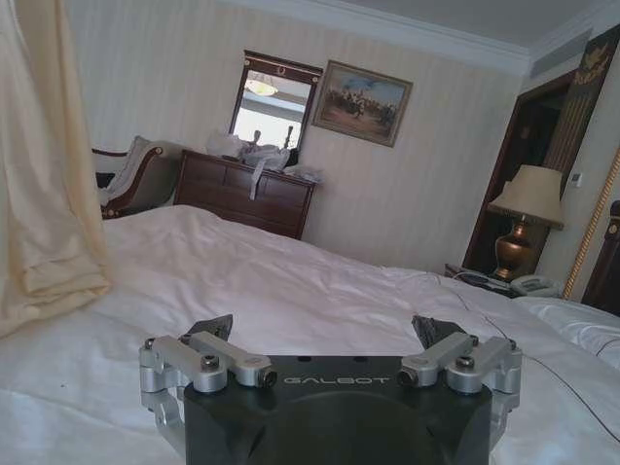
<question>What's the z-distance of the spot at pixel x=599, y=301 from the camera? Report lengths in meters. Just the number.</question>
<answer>1.820</answer>
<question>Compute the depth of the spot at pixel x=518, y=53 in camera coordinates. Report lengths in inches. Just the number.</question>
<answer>136.0</answer>
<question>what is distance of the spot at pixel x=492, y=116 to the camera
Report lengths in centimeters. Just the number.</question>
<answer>354.2</answer>
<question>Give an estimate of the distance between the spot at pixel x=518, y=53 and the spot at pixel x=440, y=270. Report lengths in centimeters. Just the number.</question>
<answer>211.9</answer>
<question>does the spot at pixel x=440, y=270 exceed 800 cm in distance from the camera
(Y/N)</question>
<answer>N.</answer>
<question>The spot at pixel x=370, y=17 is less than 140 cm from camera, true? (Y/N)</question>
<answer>N.</answer>
